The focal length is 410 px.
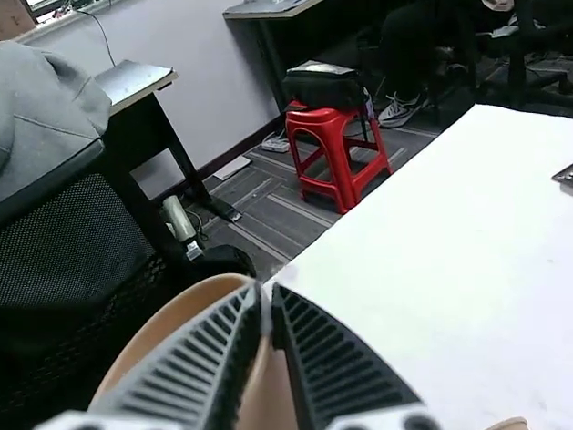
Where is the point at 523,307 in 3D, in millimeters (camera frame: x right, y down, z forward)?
(213, 83, 371)

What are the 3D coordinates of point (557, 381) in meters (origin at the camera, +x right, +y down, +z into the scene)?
(0.208, 0.128, 0.315)

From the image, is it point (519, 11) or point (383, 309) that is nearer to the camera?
point (383, 309)

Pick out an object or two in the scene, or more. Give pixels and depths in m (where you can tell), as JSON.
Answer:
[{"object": "held paper cup", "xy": [168, 321]}, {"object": "red stool", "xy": [335, 148], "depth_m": 1.716}]

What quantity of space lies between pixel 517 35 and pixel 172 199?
51.03 inches

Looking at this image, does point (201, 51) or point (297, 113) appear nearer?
point (297, 113)

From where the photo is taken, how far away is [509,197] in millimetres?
481

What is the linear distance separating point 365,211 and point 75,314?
1.729ft

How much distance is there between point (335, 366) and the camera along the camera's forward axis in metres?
0.09

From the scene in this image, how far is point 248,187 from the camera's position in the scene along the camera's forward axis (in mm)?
2288

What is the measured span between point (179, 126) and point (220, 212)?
61.1cm

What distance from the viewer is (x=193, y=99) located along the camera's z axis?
2.34m

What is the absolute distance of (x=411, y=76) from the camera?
85.21 inches

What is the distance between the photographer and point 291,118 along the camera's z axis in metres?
1.80

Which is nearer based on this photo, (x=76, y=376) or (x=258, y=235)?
(x=76, y=376)

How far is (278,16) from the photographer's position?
194.1 centimetres

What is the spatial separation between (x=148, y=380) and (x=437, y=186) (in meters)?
0.51

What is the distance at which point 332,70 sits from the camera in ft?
5.43
